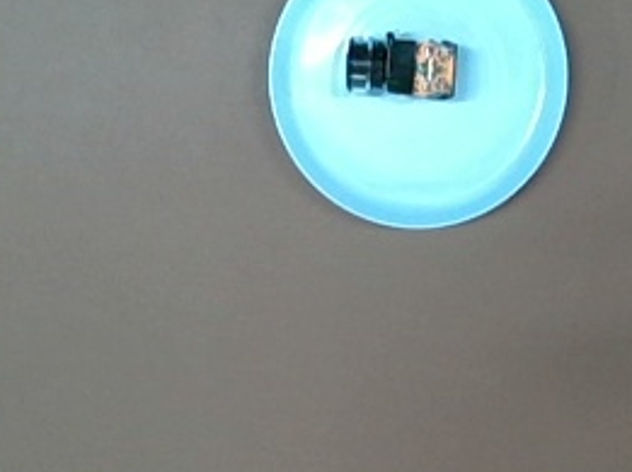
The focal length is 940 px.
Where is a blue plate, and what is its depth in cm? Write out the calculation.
Pixel: (400, 160)
Edge pixels: (269, 77), (565, 77)
Apparent size = 565 - 269 = 296 px
Actual size ≈ 18.4 cm
Distance from the camera = focal length · actual size / apparent size = 940 · 18.4 / 296 = 58.4 cm
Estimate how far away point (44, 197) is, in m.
0.620
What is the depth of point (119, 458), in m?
0.650
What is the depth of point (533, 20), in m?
0.580
